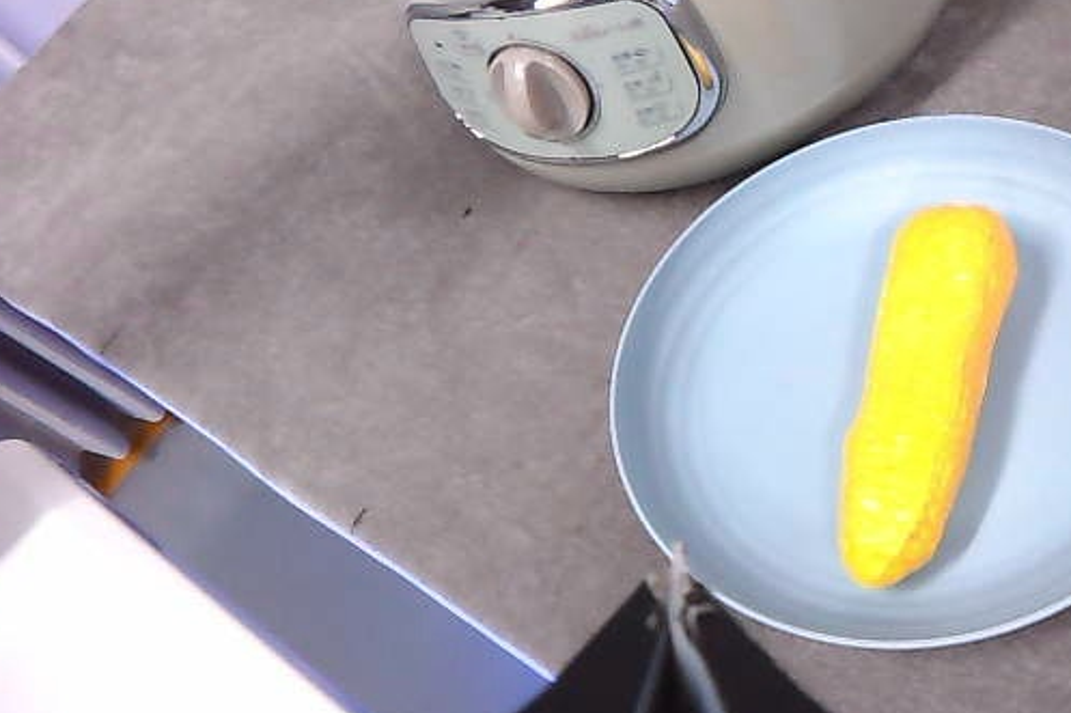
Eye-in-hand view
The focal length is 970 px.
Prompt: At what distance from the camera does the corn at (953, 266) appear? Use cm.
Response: about 30.6 cm

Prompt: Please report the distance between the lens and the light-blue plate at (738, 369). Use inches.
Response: about 14.2 in

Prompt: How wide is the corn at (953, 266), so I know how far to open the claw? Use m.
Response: about 0.036 m

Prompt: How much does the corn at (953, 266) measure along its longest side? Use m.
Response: about 0.128 m

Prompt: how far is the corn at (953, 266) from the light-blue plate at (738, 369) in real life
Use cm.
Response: about 9.0 cm

